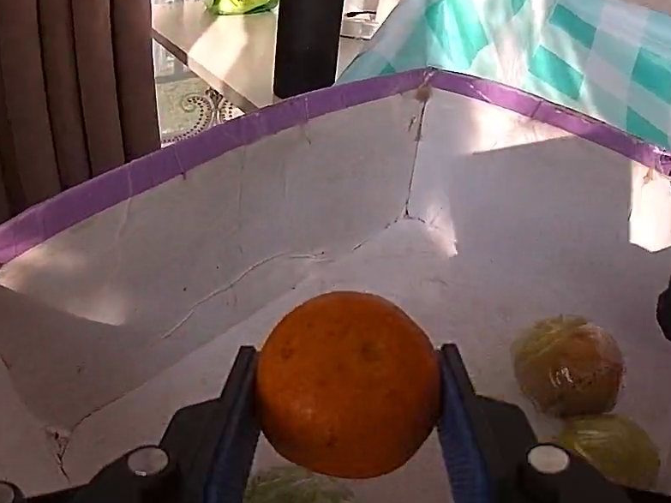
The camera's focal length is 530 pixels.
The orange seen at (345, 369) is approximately 3.8 cm in width.
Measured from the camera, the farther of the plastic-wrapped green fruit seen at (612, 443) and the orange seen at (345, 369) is the plastic-wrapped green fruit.
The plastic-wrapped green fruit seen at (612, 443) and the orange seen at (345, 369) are 17.7 cm apart.
